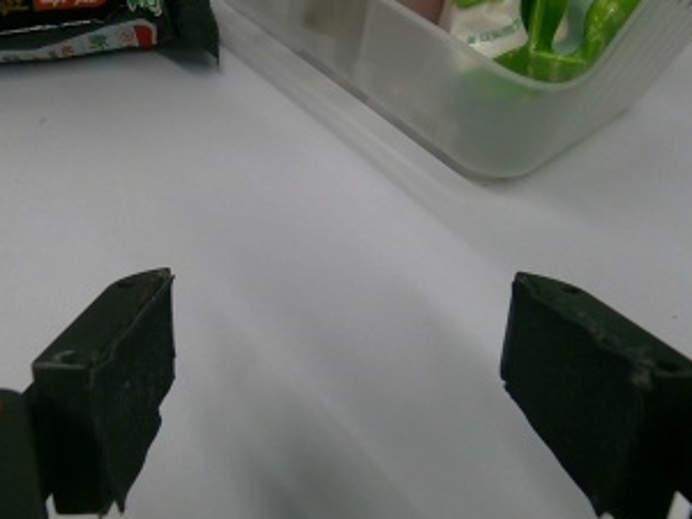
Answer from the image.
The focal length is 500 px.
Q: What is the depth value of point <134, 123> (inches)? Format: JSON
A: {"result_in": 8.2}
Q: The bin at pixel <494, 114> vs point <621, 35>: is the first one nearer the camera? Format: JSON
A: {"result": false}
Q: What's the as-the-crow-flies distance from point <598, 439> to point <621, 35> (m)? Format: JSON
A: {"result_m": 0.136}
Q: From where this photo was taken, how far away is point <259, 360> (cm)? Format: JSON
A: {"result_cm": 15.0}
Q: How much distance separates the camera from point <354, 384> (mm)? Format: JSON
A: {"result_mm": 150}
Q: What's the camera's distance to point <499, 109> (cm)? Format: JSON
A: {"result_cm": 18.8}
